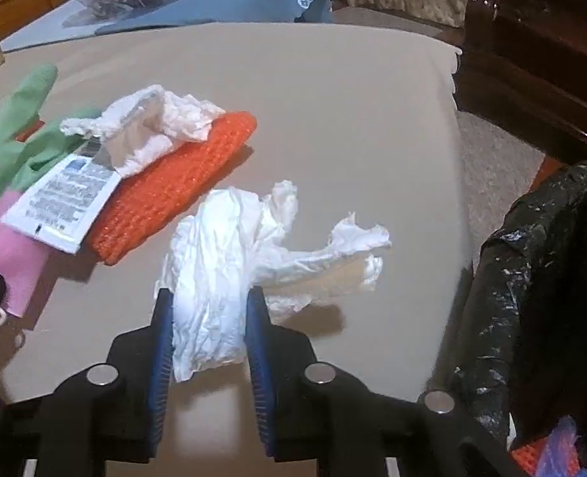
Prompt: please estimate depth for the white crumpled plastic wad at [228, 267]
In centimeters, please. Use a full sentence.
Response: From the viewpoint of this photo, the white crumpled plastic wad at [228, 267] is 11.8 cm away.

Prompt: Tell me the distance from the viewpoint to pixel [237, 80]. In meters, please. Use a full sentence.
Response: From the lens, pixel [237, 80] is about 0.346 m away.

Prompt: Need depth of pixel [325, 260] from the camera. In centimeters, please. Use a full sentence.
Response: The distance from the camera to pixel [325, 260] is 13.0 cm.

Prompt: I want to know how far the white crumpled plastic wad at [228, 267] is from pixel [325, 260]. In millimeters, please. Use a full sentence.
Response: The segment joining the white crumpled plastic wad at [228, 267] and pixel [325, 260] has a length of 32 mm.

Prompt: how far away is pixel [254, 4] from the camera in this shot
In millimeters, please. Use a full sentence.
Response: Pixel [254, 4] has a depth from the camera of 575 mm.

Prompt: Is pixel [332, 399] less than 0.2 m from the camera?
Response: Yes

